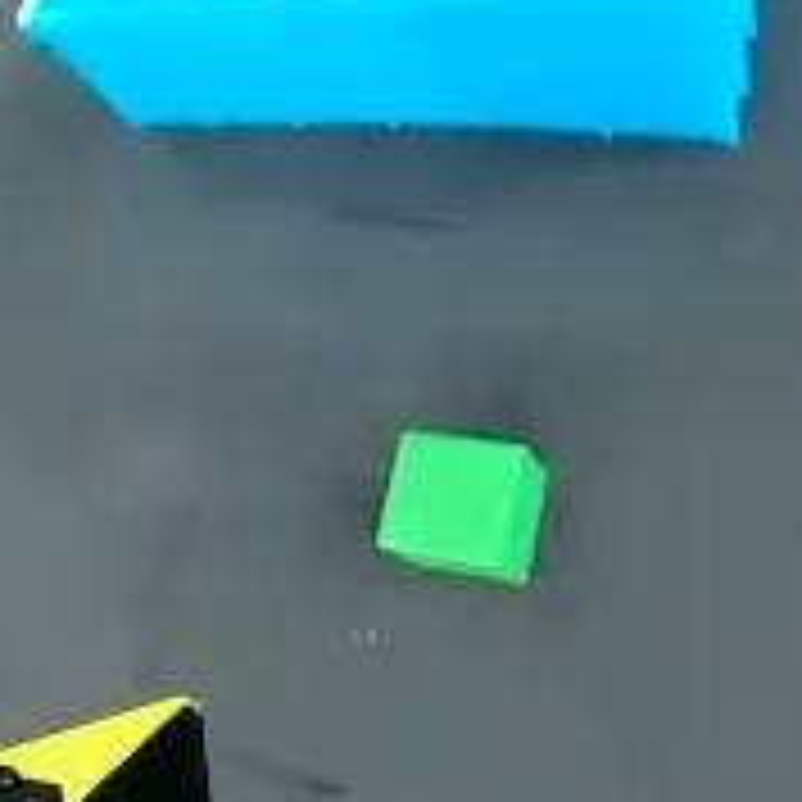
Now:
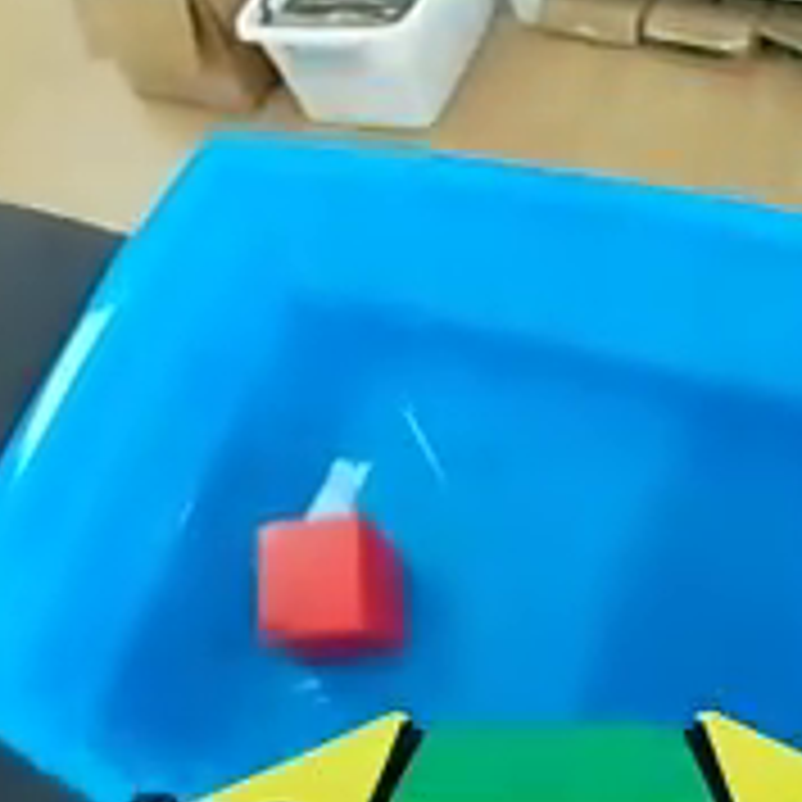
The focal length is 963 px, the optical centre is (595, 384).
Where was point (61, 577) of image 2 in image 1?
out of view
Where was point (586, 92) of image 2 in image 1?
out of view
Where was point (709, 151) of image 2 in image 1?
out of view
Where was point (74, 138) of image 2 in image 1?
out of view
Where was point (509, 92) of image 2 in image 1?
out of view
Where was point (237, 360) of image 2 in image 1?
out of view
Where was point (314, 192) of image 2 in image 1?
out of view
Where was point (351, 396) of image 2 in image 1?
out of view
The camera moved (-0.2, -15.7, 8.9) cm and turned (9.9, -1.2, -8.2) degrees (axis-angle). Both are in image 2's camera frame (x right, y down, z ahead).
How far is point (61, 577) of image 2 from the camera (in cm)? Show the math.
Match in image 1: out of view, so can't triangulate
Depth ≈ 22.4 cm
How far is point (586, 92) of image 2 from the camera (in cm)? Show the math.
Match in image 1: out of view, so can't triangulate
Depth ≈ 138.2 cm
